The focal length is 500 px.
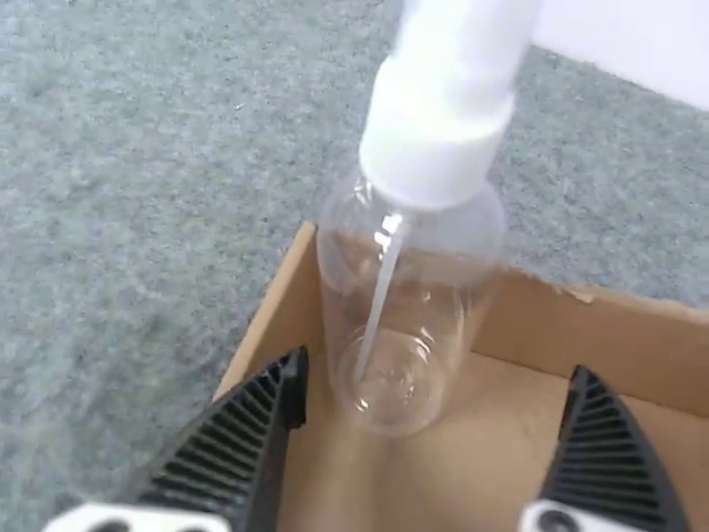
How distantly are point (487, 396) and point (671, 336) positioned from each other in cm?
6.6

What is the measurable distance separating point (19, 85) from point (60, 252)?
0.126 meters

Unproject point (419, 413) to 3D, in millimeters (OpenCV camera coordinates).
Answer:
(25, 55, 184)

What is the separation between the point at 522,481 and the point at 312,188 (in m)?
0.153

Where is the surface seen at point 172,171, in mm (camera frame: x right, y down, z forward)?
(-88, -46, 249)

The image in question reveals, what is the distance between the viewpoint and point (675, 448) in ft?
0.611

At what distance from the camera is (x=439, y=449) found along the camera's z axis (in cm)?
18.2

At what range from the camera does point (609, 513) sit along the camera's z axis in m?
0.078

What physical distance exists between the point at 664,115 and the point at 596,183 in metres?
0.072

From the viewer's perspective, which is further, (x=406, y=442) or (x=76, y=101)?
(x=76, y=101)

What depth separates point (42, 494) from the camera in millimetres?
171

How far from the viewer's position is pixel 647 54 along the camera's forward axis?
0.948 ft

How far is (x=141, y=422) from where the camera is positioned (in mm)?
185

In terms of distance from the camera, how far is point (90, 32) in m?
0.307

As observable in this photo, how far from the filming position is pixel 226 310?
209mm

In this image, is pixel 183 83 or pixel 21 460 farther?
pixel 183 83
